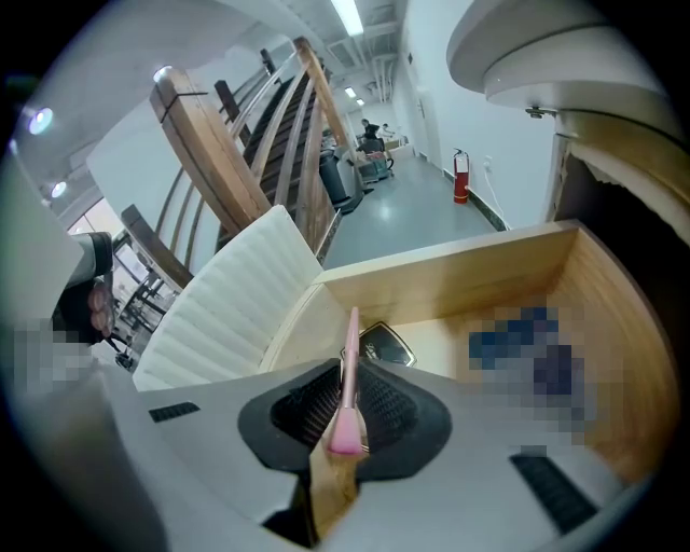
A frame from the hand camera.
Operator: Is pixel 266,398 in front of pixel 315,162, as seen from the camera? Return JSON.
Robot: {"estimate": true}
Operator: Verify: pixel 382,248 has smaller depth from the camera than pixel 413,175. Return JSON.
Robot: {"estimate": true}
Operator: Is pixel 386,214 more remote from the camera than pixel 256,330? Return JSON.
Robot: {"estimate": true}
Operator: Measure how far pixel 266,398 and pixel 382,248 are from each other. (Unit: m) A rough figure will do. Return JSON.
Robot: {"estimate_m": 1.3}
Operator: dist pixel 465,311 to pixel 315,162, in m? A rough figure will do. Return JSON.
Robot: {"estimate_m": 1.7}
